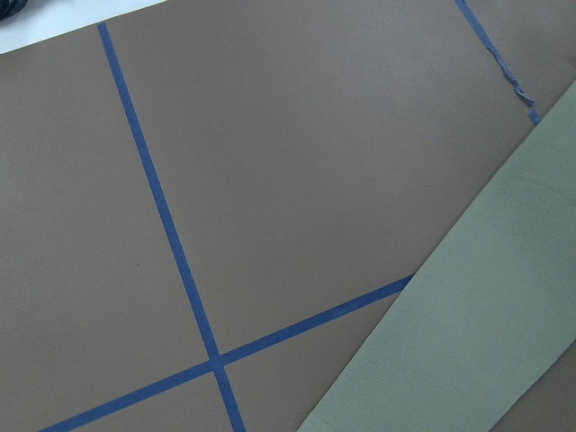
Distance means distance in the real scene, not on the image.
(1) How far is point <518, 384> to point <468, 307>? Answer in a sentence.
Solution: A string stretched from point <518, 384> to point <468, 307> would measure 7.8 centimetres.
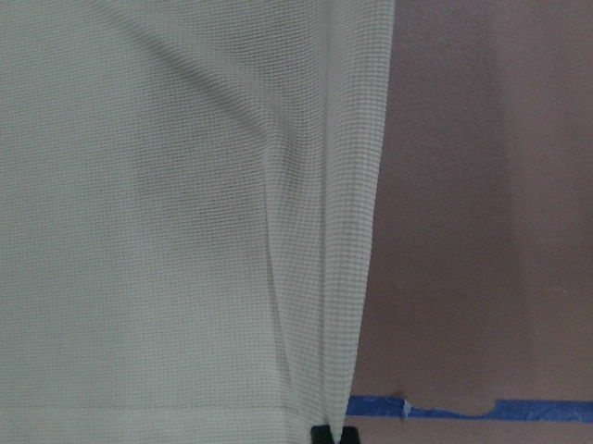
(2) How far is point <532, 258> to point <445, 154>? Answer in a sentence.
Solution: A string stretched from point <532, 258> to point <445, 154> would measure 6.4 centimetres.
